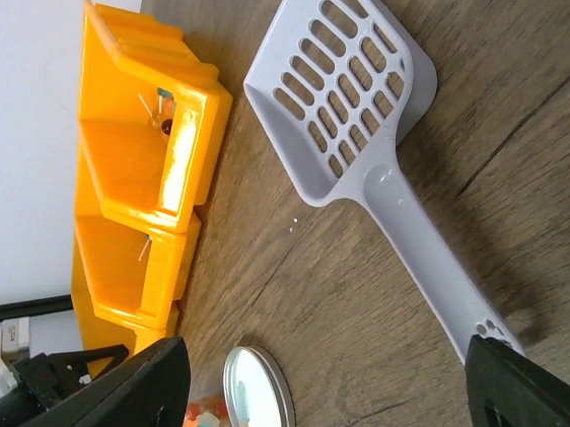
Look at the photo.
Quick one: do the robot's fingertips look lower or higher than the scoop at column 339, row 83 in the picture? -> lower
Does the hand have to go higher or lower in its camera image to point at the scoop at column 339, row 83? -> up
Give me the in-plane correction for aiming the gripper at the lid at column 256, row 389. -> left: 5 cm, down: 17 cm
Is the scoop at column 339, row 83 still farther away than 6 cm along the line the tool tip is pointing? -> yes
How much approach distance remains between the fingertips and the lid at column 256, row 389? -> 14 cm
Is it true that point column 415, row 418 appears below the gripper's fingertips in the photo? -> yes
